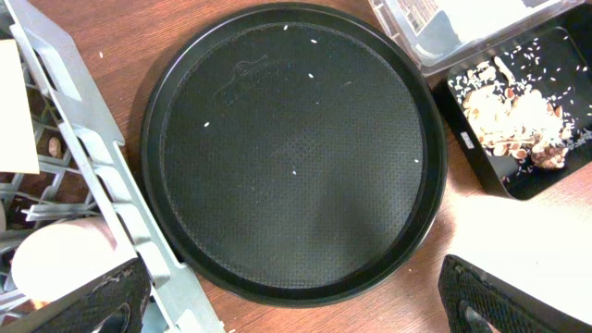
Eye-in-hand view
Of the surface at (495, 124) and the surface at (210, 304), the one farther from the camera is the surface at (495, 124).
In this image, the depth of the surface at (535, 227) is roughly 0.401 m.
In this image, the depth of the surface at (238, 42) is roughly 0.376 m.
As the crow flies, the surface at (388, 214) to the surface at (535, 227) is 0.210 m.
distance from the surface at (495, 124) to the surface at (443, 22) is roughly 0.153 m
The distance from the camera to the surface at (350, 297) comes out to 0.336 m.
